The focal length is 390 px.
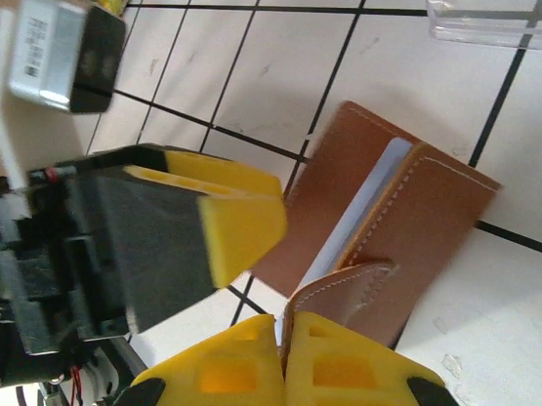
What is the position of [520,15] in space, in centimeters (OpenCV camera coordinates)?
(11.8, -8.9, 17.8)

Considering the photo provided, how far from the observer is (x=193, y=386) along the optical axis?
0.064 m

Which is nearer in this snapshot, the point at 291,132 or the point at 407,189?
the point at 407,189

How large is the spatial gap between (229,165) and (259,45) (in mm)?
142

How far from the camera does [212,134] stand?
1.016ft

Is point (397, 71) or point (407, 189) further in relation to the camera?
point (397, 71)

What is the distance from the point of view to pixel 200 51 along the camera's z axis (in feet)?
1.118

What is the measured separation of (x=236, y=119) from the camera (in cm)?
29.5

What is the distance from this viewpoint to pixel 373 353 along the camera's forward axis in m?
0.071

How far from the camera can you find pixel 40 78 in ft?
0.469

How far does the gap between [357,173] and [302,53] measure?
0.124 metres

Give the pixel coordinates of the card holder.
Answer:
(421,221)

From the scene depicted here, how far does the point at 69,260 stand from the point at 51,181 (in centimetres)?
3.4

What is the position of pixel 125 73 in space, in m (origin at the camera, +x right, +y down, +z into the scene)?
(-0.161, -0.143, 0.424)

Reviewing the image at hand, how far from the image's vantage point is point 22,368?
0.324 meters

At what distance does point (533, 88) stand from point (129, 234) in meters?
0.183

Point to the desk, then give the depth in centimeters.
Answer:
(255, 45), 29.6 centimeters

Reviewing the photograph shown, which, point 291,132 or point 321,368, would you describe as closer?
point 321,368

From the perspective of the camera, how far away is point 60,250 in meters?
0.138
